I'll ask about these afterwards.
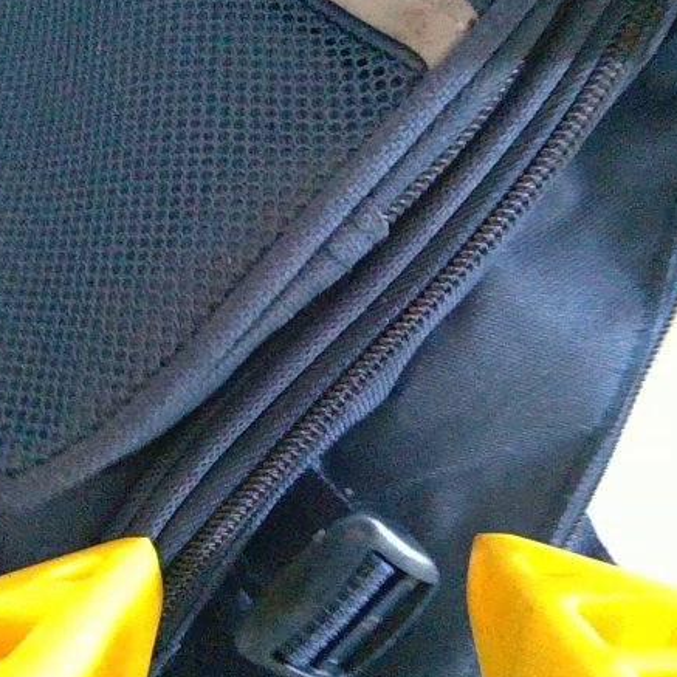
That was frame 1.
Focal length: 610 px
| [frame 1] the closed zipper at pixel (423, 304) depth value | 9.7 cm |
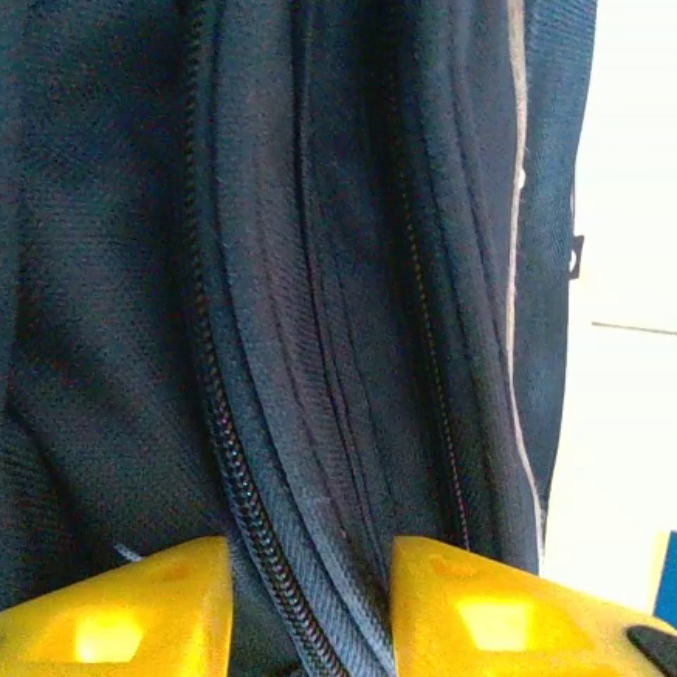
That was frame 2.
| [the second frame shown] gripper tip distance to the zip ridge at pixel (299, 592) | 0.5 cm |
